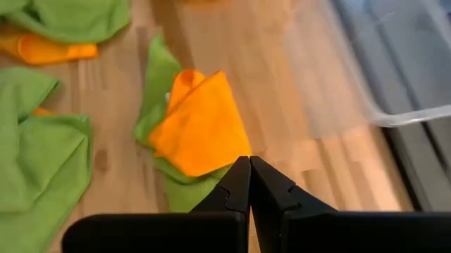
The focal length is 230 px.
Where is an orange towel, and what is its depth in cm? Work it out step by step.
Location: (198, 138)
Endpoints: (149, 138), (236, 107)
Apparent size = sqrt((236 - 149)^2 + (138 - 107)^2) = 92 px
True size: about 12.7 cm
Depth = focal length * true size / apparent size = 230 * 12.7 / 92 = 31.8 cm
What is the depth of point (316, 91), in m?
0.42
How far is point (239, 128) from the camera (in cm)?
31.3
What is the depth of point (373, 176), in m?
0.39
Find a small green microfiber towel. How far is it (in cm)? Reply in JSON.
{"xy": [188, 189], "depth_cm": 28.6}
